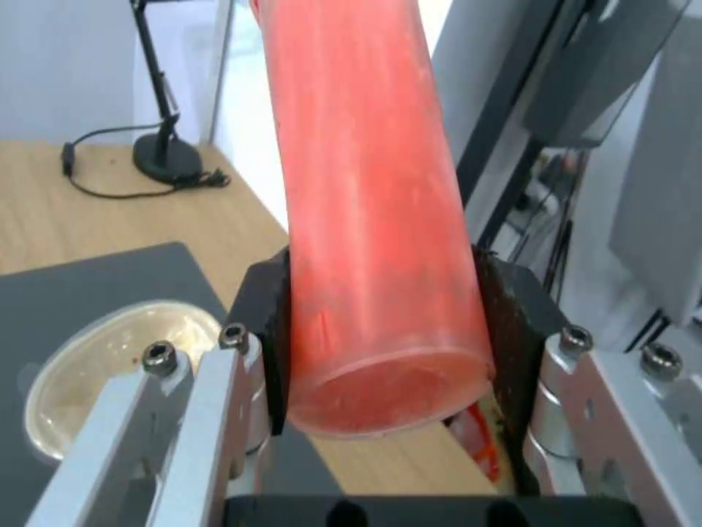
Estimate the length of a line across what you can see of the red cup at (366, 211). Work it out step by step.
Real span: about 5.6 cm
Edge pixels: (288, 218), (461, 203)
Apparent span = sqrt((461 - 288)^2 + (218 - 203)^2) = 174 px
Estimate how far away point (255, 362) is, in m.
0.085
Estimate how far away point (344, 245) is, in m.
0.102
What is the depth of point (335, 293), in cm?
10.0
